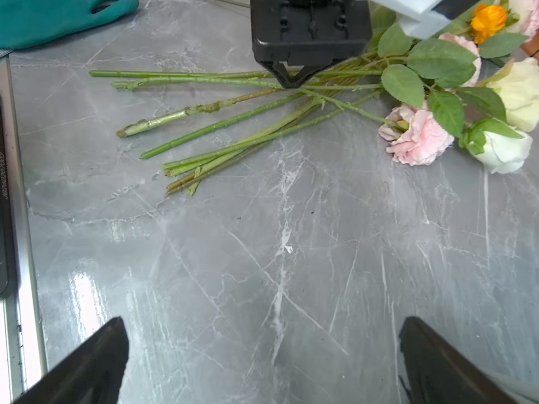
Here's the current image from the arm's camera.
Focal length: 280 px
### Would the hand remain short of the green glove seen at 48,5 following a 0.19 metres forward move along its axis?
Yes

### How far should I advance the hand so its fingertips are level with the flowers seen at 403,84? Round it.
0.24 metres

### Lateral offset, tool tip to the green glove seen at 48,5? Round it.
Left by 0.25 metres

